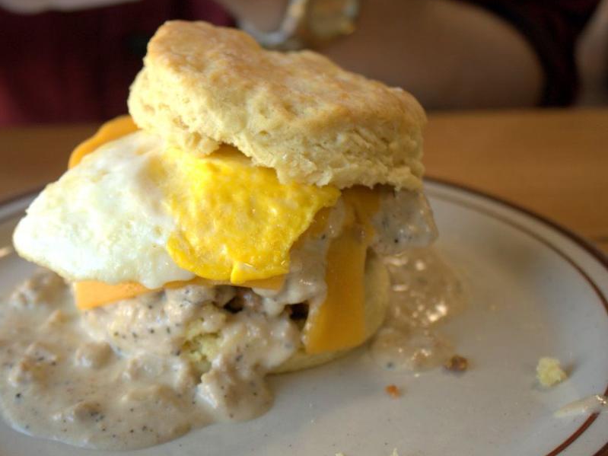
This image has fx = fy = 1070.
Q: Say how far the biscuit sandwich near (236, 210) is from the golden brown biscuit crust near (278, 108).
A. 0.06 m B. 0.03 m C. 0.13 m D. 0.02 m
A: B
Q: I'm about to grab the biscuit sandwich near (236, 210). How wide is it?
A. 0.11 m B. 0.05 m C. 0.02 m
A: A
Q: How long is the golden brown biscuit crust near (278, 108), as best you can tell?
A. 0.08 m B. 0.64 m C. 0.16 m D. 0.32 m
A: A
